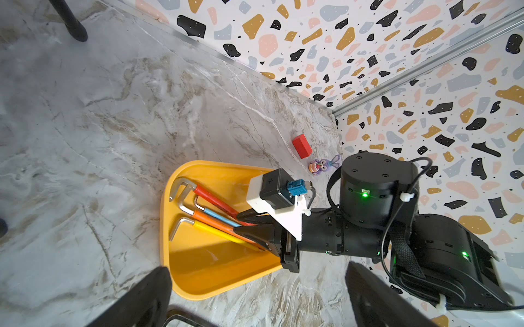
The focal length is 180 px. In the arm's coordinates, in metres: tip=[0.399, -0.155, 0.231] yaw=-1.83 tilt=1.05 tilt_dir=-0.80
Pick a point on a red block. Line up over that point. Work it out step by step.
Red block: pixel (303, 147)
Going straight down, the gripper lands at: (152, 257)
Offset right in the image ≈ 0.322 m
Offset up in the image ≈ 0.253 m
Image right, in the arm's axes = (cos(yaw), sin(yaw)) = (cos(-1.83), sin(-1.83)) = (-0.256, -0.967)
Image up, in the arm's axes = (-sin(yaw), cos(yaw)) = (0.967, -0.256)
Move = offset right * image right + offset up * image up = 0.322 * (-0.256, -0.967) + 0.253 * (0.967, -0.256) = (0.162, -0.376) m
New position = tip + move = (0.399, -0.155) + (0.162, -0.376) = (0.561, -0.531) m
Length of the move = sqrt(0.162^2 + (-0.376)^2) = 0.409 m
Lined up to begin with (within 0.02 m)? 0.409 >= 0.02, so no
